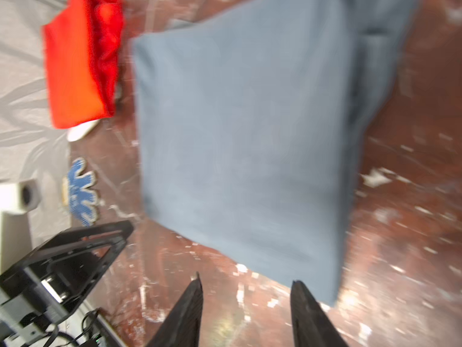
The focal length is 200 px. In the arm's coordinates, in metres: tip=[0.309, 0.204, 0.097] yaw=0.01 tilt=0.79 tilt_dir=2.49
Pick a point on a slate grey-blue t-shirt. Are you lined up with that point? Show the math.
Slate grey-blue t-shirt: at (244, 140)
Spot straight below the gripper: (307, 240)
Error right in the image ≈ -0.054 m
Error up in the image ≈ 0.076 m
Image right, in the arm's axes = (cos(yaw), sin(yaw)) = (cos(0.01), sin(0.01)) = (1.000, 0.010)
Image up, in the arm's axes = (-sin(yaw), cos(yaw)) = (-0.010, 1.000)
Move = error right × image right + error up × image up = -0.054 × (1.000, 0.010) + 0.076 × (-0.010, 1.000) = (-0.055, 0.075) m
New position = tip + move = (0.309, 0.204) + (-0.055, 0.075) = (0.254, 0.279) m
Distance to move = √((-0.055)² + 0.075²) = 0.093 m
Lined up (within 0.02 m)? 0.093 ≥ 0.02, so no
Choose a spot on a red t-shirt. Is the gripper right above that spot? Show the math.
Red t-shirt: at (79, 68)
Spot straight below the gripper: (307, 240)
Error right in the image ≈ -0.368 m
Error up in the image ≈ 0.210 m
Image right, in the arm's axes = (cos(yaw), sin(yaw)) = (cos(0.01), sin(0.01)) = (1.000, 0.010)
Image up, in the arm's axes = (-sin(yaw), cos(yaw)) = (-0.010, 1.000)
Move = error right × image right + error up × image up = -0.368 × (1.000, 0.010) + 0.210 × (-0.010, 1.000) = (-0.370, 0.206) m
New position = tip + move = (0.309, 0.204) + (-0.370, 0.206) = (-0.061, 0.410) m
Distance to move = √((-0.370)² + 0.206²) = 0.423 m
Lined up (within 0.02 m)? 0.423 ≥ 0.02, so no
